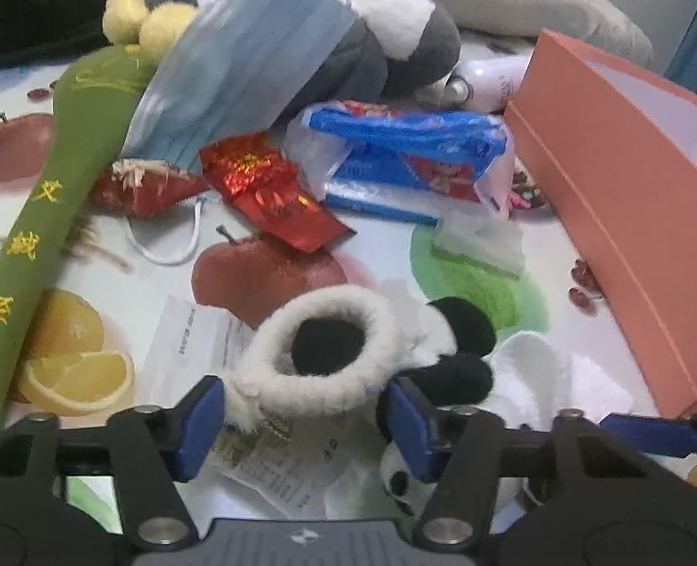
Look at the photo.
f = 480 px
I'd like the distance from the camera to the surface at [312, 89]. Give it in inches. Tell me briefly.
Around 12.8 inches.
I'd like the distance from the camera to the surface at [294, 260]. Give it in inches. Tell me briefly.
Around 10.7 inches.
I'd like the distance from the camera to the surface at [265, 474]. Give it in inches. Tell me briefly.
Around 6.6 inches.
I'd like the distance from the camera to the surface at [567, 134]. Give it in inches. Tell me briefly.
Around 14.5 inches.
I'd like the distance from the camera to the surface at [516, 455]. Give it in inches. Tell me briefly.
Around 3.8 inches.
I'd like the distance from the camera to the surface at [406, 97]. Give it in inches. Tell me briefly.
Around 17.8 inches.
